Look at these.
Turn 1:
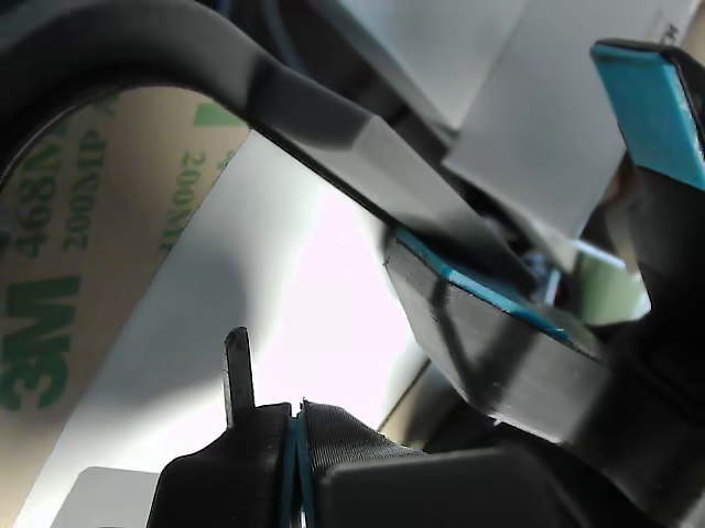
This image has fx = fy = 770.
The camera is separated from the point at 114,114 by 8.6 centimetres.
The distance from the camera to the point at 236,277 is 12.1 centimetres.
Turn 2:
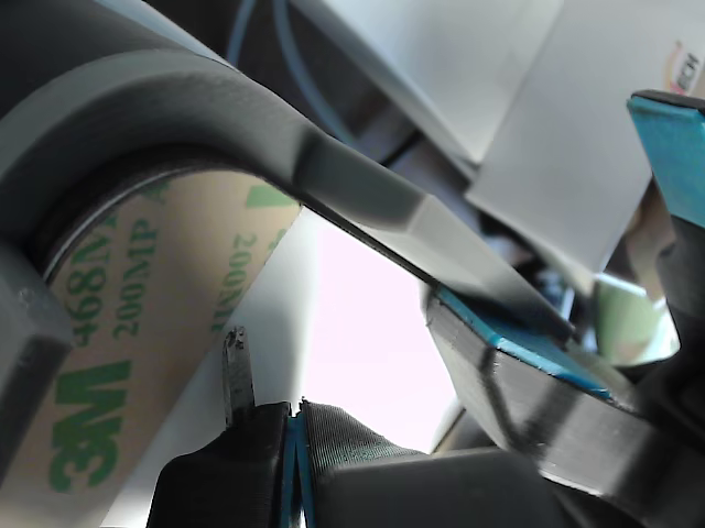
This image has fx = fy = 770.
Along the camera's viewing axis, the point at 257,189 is 9.6 centimetres out.
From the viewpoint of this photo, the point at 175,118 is 9.0 centimetres away.
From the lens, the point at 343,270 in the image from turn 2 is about 12.1 centimetres away.
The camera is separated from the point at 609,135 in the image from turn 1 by 29.0 centimetres.
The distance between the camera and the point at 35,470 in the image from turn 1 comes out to 10.9 centimetres.
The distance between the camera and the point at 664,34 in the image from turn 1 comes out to 27.9 centimetres.
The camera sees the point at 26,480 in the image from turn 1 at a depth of 10.8 centimetres.
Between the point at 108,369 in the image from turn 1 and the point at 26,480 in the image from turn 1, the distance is 2.5 centimetres.
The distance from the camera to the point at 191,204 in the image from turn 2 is 8.9 centimetres.
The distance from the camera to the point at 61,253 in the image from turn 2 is 8.0 centimetres.
